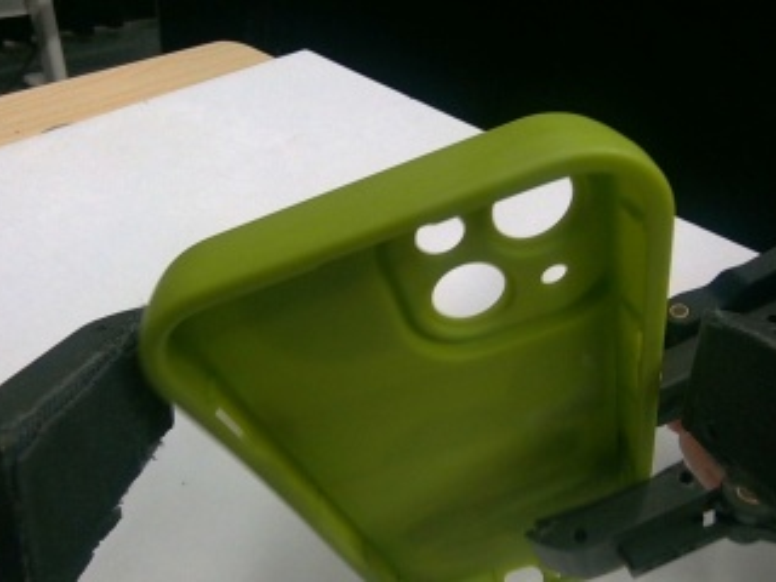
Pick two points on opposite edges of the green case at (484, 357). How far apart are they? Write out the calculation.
Actual size ≈ 7.7 cm
Endpoints: (237, 454), (665, 288)
Size in pixels = √((665 - 237)² + (454 - 288)²) = 459 px
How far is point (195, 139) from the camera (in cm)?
37.2
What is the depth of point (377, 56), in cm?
112.8
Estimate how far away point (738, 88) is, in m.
0.68
